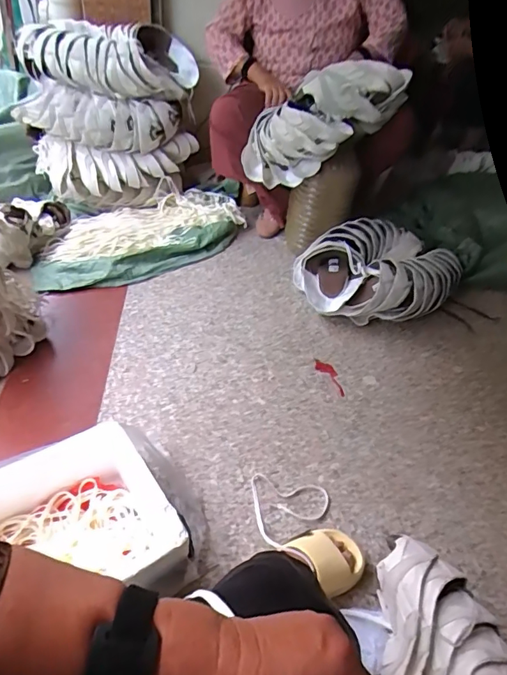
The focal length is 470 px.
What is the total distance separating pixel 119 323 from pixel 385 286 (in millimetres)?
681

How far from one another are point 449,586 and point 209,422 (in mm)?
535

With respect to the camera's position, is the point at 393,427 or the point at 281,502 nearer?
the point at 281,502

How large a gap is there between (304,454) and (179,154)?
1.000 metres

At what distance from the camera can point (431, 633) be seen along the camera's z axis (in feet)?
2.133

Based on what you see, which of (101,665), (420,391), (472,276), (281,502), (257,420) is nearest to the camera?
(101,665)

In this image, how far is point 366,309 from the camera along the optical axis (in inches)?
47.96

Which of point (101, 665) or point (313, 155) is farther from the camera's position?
point (313, 155)

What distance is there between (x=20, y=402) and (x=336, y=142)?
0.961 m

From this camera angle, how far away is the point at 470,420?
108.6cm

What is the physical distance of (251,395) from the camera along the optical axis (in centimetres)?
107.9

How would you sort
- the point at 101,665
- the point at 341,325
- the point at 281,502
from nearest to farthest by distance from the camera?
the point at 101,665
the point at 281,502
the point at 341,325

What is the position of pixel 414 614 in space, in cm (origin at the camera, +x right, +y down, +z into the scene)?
(22.8, 39.2, 66.4)

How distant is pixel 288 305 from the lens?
1310 mm

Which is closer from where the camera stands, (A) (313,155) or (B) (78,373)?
(B) (78,373)

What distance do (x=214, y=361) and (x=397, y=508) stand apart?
1.701 feet

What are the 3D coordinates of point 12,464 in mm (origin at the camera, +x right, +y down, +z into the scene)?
(-380, 200, 740)

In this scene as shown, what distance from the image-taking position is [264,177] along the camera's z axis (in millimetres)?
1350

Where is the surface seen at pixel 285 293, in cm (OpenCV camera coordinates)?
(9.2, -12.5, 134.2)

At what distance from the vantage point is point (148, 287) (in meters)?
1.327

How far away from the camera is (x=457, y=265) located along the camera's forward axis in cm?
136.6

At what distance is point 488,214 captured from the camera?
4.920 feet

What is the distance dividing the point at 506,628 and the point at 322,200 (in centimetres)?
105.2
